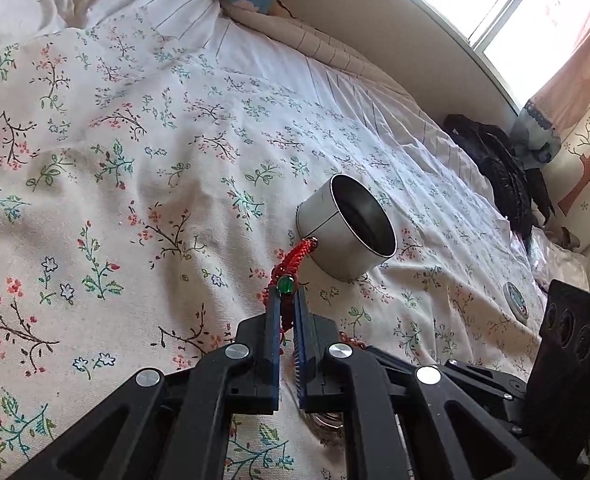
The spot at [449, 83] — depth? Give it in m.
1.005 meters.
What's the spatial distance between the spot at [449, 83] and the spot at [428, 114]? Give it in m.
0.187 meters.
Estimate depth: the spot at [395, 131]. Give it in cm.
70.9 centimeters.
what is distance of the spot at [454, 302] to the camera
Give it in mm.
336 millimeters.
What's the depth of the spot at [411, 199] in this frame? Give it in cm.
44.5 centimeters.
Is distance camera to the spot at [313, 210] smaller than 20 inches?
Yes.
